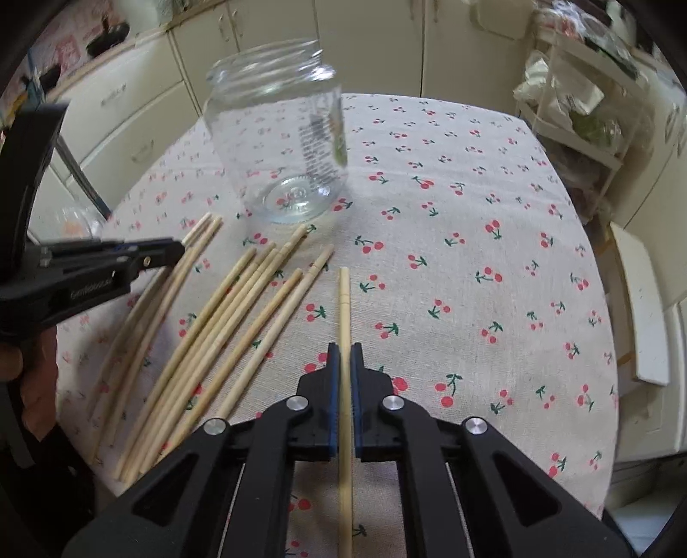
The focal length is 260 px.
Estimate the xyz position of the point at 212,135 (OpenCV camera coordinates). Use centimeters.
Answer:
(-7.7, -8.9, 12.1)

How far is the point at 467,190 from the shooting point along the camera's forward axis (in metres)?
0.187

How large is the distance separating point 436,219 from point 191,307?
17.8 centimetres

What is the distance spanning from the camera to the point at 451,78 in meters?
0.628

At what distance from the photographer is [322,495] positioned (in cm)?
9.5

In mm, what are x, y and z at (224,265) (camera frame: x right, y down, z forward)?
(-83, -15, 169)

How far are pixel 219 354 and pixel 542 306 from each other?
199mm

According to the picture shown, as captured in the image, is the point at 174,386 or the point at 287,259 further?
the point at 287,259

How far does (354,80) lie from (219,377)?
1.047 meters

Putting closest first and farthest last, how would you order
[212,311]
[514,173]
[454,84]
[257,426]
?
[257,426] < [212,311] < [514,173] < [454,84]

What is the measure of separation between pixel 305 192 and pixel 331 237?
34 mm

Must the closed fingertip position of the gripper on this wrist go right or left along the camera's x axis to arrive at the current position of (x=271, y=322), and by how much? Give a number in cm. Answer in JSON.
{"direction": "left", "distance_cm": 4.3}

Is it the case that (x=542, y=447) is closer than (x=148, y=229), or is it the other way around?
(x=542, y=447)

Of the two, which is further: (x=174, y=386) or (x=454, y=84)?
(x=454, y=84)

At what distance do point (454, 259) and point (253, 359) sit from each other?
0.434ft

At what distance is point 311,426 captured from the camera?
7.1cm

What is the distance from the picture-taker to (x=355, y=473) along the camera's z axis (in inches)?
3.93

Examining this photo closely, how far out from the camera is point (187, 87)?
86.3 cm

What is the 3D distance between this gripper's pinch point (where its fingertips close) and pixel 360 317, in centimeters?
2.5

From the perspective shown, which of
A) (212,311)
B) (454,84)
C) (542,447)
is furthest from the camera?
(454,84)

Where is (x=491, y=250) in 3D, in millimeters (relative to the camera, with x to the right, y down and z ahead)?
(98, -25, 157)

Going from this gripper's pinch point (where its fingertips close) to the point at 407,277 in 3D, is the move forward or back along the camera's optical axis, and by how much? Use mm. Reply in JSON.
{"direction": "forward", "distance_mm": 24}

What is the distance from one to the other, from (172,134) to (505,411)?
1.497m

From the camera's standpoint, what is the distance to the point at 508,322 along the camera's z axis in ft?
0.427

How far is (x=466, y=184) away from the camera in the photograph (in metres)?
0.191

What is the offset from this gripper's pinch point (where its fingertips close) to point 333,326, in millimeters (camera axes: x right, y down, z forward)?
(-7, -16, 12)

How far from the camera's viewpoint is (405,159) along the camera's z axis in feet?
0.698
